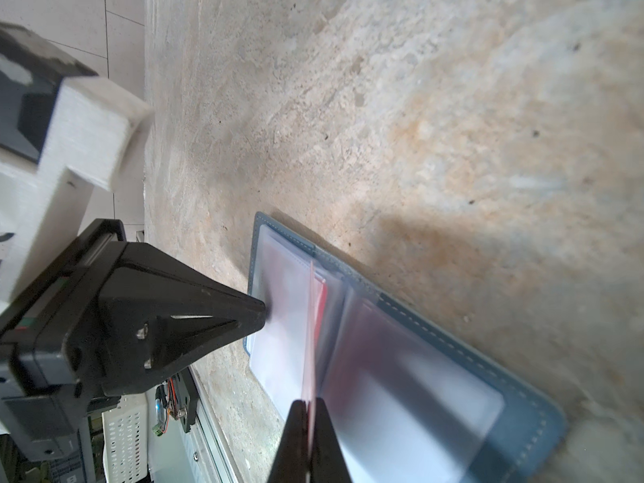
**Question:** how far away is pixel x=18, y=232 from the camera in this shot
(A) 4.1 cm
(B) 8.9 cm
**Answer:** B

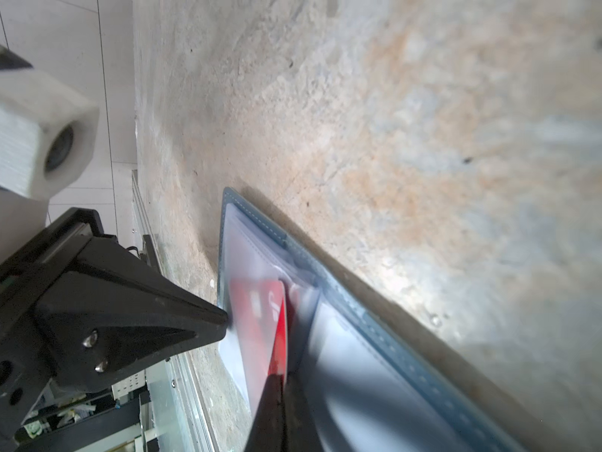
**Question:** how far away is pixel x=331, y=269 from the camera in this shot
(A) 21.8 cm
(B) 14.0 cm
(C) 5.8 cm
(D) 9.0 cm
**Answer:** D

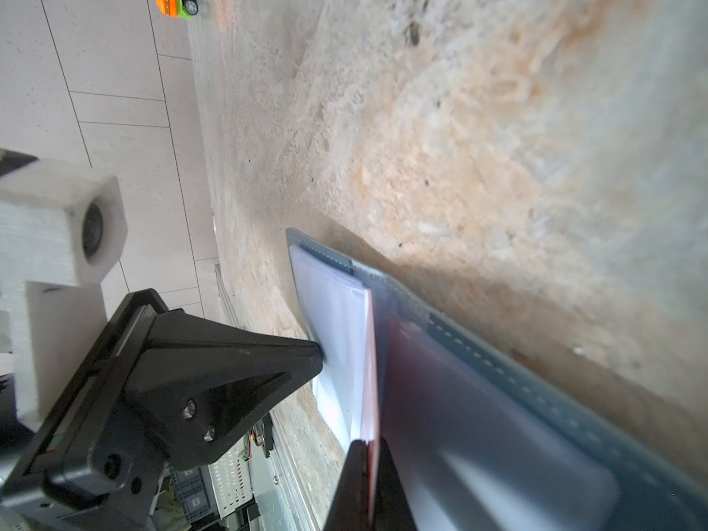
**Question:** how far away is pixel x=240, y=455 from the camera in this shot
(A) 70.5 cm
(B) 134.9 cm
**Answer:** A

